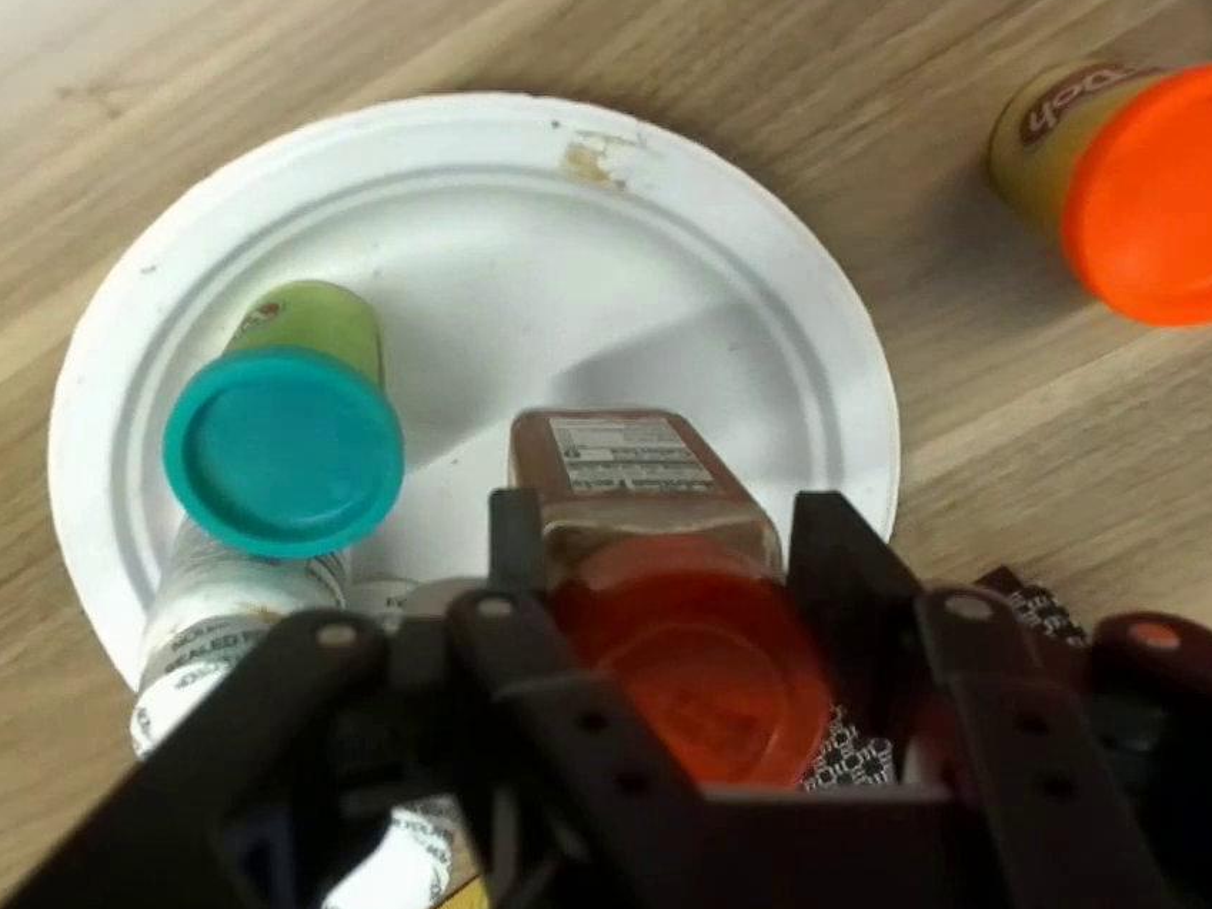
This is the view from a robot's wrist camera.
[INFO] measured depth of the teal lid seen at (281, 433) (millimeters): 221
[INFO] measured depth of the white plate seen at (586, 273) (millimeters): 261
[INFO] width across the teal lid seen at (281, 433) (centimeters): 4.9
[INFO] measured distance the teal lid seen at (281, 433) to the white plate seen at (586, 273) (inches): 3.5
